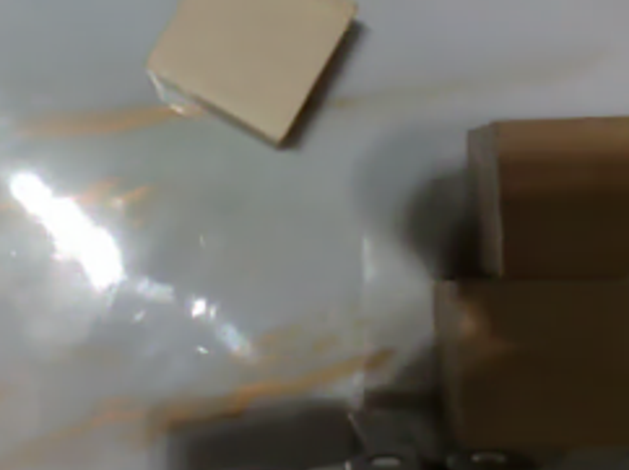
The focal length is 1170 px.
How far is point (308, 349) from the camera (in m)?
0.242
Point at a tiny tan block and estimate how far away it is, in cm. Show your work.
Location: (256, 32)
Opposite edges: (183, 0), (317, 74)
Size in pixels = sqrt((317 - 183)**2 + (74 - 0)**2) = 153 px
Physical size ~ 2.8 cm
Depth = focal length * physical size / size in pixels = 1170 * 2.8 / 153 = 21.4 cm
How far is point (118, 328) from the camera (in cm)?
24.4
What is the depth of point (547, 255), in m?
0.213
